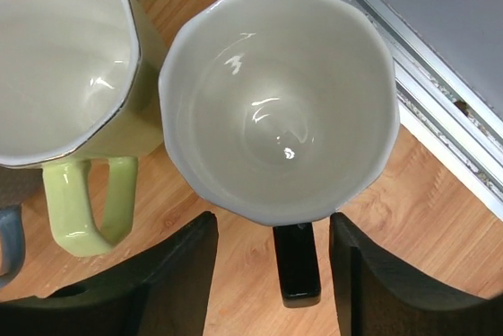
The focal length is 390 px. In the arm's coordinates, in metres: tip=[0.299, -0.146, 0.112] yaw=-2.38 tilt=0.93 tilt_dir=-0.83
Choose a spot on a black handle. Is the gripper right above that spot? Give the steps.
Black handle: at (297, 264)
Going straight down, the gripper lands at: (272, 222)
Gap right in the picture ≈ 0.010 m
Gap up in the picture ≈ -0.016 m
Picture right, in the arm's axes = (cos(yaw), sin(yaw)) = (cos(-2.38), sin(-2.38)) = (-0.724, -0.690)
Picture up, in the arm's axes = (-sin(yaw), cos(yaw)) = (0.690, -0.724)
Move = gap right × picture right + gap up × picture up = 0.010 × (-0.724, -0.690) + (-0.016) × (0.690, -0.724) = (-0.018, 0.005) m
Goal = tip + move = (0.299, -0.146) + (-0.018, 0.005) = (0.281, -0.141) m
Length of the move = √((-0.018)² + 0.005²) = 0.019 m
Lined up (within 0.02 m)? 0.019 < 0.02, so yes
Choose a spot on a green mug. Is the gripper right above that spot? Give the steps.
Green mug: at (19, 48)
Going straight down, the gripper lands at: (272, 222)
Gap right in the picture ≈ -0.114 m
Gap up in the picture ≈ 0.076 m
Picture right, in the arm's axes = (cos(yaw), sin(yaw)) = (cos(-2.38), sin(-2.38)) = (-0.724, -0.690)
Picture up, in the arm's axes = (-sin(yaw), cos(yaw)) = (0.690, -0.724)
Move = gap right × picture right + gap up × picture up = -0.114 × (-0.724, -0.690) + 0.076 × (0.690, -0.724) = (0.135, 0.024) m
Goal = tip + move = (0.299, -0.146) + (0.135, 0.024) = (0.434, -0.122) m
Length of the move = √(0.135² + 0.024²) = 0.137 m
Lined up (within 0.02 m)? 0.137 ≥ 0.02, so no
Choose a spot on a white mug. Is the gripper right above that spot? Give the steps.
White mug: at (279, 102)
Going straight down, the gripper lands at: (272, 222)
Gap right in the picture ≈ 0.003 m
Gap up in the picture ≈ 0.043 m
Picture right, in the arm's axes = (cos(yaw), sin(yaw)) = (cos(-2.38), sin(-2.38)) = (-0.724, -0.690)
Picture up, in the arm's axes = (-sin(yaw), cos(yaw)) = (0.690, -0.724)
Move = gap right × picture right + gap up × picture up = 0.003 × (-0.724, -0.690) + 0.043 × (0.690, -0.724) = (0.027, -0.033) m
Goal = tip + move = (0.299, -0.146) + (0.027, -0.033) = (0.326, -0.179) m
Length of the move = √(0.027² + (-0.033)²) = 0.043 m
Lined up (within 0.02 m)? 0.043 ≥ 0.02, so no
